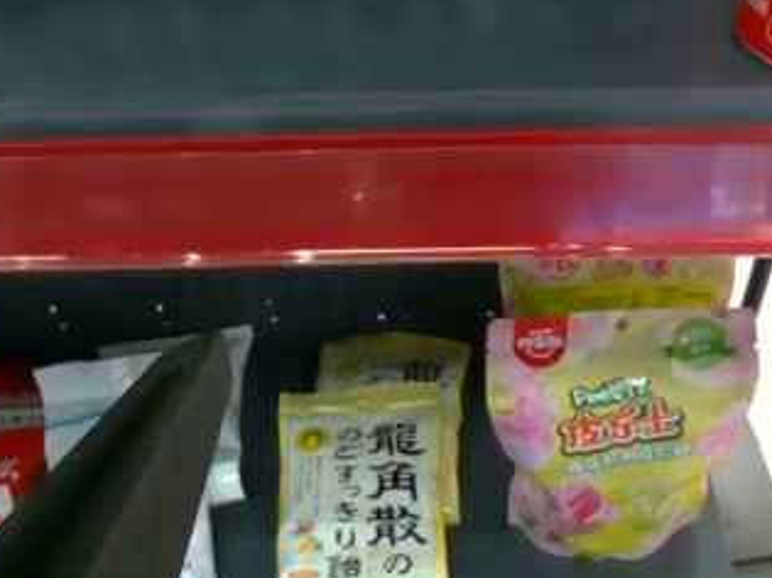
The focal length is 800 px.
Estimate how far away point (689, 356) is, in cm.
52.8
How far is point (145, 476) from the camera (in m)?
0.092
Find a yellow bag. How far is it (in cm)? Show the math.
Position in the image: (366, 498)
Opposite edges: (278, 500), (454, 500)
Apparent span = 454 - 278 = 176 px
Real span ≈ 14.1 cm
Depth = focal length · real span / apparent span = 800 · 14.1 / 176 = 64.1 cm
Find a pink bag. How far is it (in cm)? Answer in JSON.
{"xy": [621, 424], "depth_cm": 54.0}
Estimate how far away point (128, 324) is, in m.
0.734
